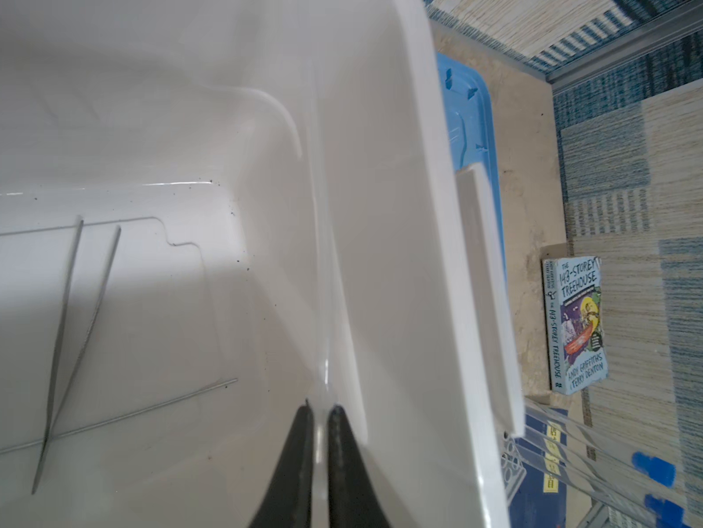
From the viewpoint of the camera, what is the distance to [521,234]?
47.8 cm

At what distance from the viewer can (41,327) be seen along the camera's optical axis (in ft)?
0.501

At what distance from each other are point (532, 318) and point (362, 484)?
500 mm

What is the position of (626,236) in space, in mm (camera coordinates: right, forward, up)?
(467, 556, 45)

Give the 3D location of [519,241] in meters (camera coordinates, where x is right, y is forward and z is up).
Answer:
(0.250, 0.473, 0.033)

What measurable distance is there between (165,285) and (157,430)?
0.298ft

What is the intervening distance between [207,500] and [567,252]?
27.14 inches

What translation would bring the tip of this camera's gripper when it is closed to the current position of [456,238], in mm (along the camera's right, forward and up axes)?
(44, 3, 56)

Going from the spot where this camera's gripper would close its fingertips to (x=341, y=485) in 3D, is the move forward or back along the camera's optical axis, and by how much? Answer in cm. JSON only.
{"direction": "back", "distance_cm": 3.1}

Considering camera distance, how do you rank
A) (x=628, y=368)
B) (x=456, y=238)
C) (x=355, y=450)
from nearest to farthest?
1. (x=355, y=450)
2. (x=456, y=238)
3. (x=628, y=368)

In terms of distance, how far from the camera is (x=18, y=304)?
14.7 centimetres

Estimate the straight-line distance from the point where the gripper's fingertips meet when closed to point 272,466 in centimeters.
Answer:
18.0

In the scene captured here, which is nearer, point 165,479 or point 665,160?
point 165,479

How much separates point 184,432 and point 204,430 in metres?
0.013

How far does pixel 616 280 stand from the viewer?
0.572m

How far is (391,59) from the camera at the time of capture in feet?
0.302

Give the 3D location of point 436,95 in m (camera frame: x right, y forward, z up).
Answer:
(0.026, 0.094, 0.050)

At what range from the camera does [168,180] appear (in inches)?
7.49

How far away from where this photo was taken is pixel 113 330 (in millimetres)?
172

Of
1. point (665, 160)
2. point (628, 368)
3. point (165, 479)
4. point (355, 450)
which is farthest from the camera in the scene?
point (628, 368)

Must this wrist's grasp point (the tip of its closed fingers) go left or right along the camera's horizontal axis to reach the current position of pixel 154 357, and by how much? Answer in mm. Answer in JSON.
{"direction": "left", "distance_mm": 120}

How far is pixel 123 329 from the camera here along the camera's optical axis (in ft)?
0.576

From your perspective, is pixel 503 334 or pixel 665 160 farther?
pixel 665 160

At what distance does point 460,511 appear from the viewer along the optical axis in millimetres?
106

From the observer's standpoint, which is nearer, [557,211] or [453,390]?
[453,390]

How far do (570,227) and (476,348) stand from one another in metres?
0.649

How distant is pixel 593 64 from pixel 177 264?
0.717 metres
